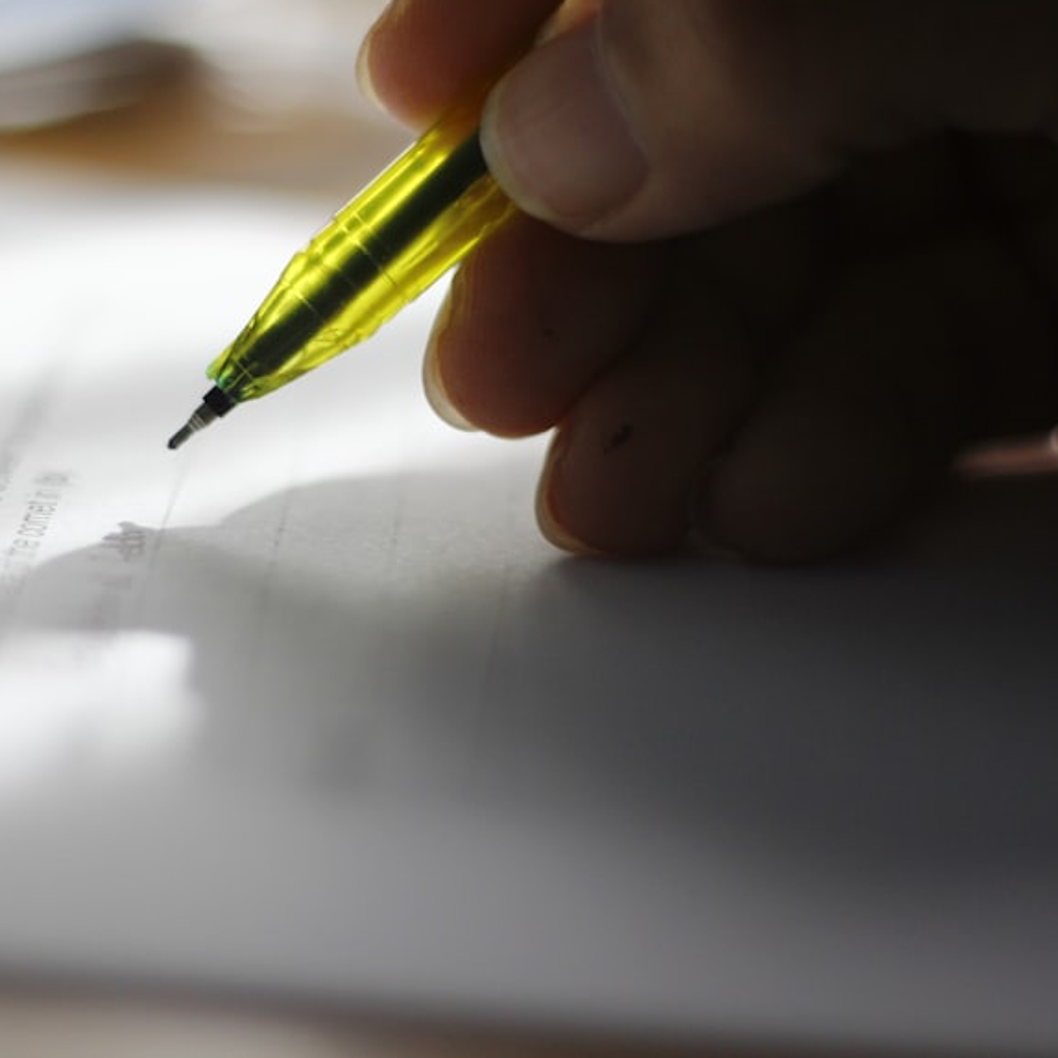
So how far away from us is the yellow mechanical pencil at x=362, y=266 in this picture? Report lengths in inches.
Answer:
9.5 in
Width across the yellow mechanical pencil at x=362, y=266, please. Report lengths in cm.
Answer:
1.0 cm
